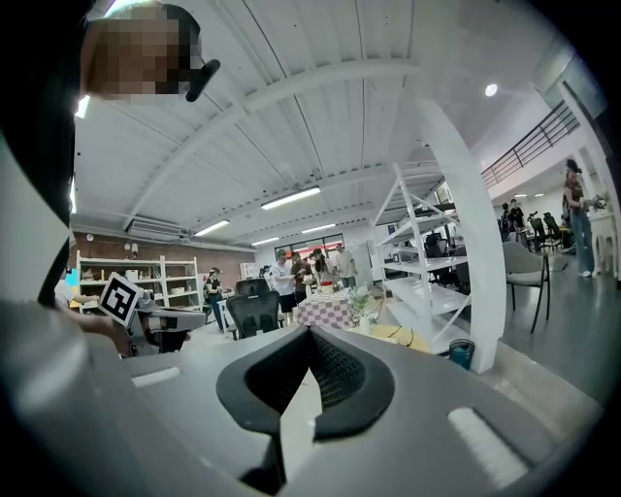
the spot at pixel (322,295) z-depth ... 2.12 m.
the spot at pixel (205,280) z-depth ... 3.83 m.
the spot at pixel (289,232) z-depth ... 4.69 m.
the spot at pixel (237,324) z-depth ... 1.27 m.
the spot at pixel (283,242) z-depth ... 4.82 m.
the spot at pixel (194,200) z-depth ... 2.44 m.
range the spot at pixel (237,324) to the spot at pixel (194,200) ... 2.68 m.
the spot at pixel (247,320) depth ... 1.31 m.
